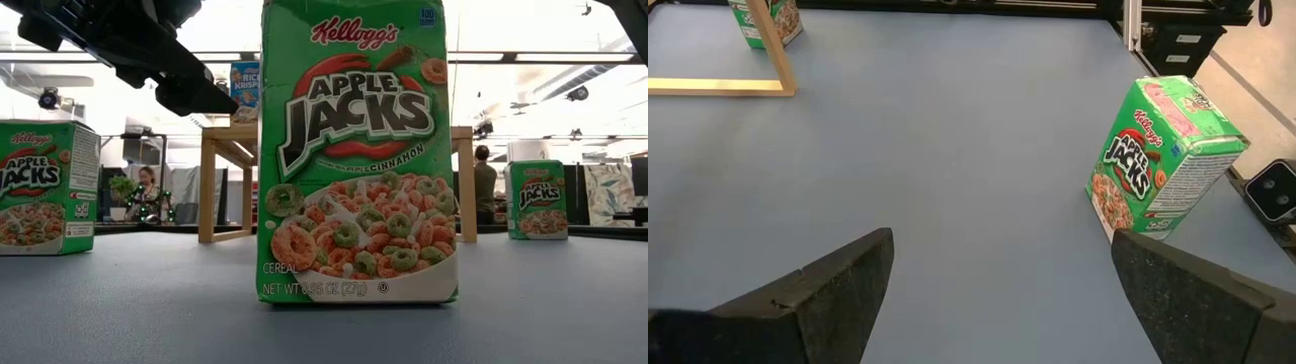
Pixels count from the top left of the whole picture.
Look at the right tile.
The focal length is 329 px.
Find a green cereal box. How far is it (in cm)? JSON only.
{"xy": [1159, 152], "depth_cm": 20.9}
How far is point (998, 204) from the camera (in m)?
0.30
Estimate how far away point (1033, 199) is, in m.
0.31
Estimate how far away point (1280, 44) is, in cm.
255.4
